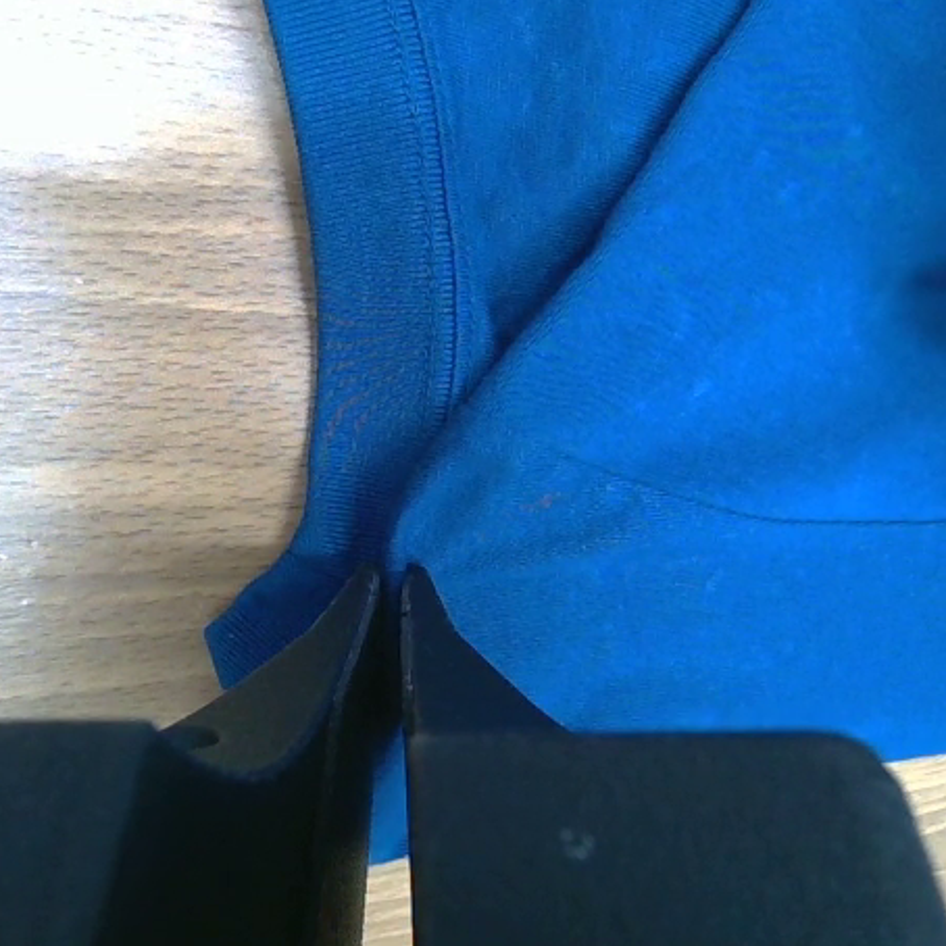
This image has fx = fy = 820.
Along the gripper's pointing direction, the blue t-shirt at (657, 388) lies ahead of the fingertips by 29 millimeters.
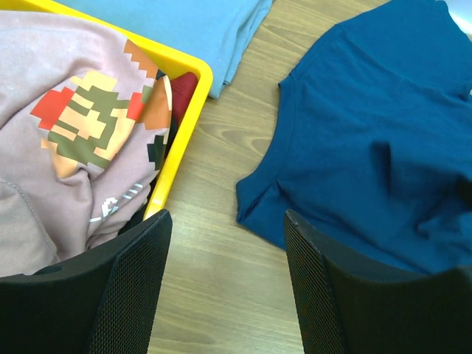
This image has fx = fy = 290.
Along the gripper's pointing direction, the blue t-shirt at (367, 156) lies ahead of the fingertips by 171 millimeters.
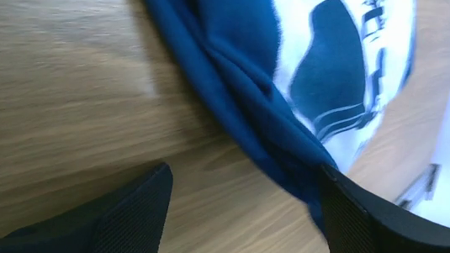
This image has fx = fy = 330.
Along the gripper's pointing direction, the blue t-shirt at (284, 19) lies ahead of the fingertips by 41 millimeters.
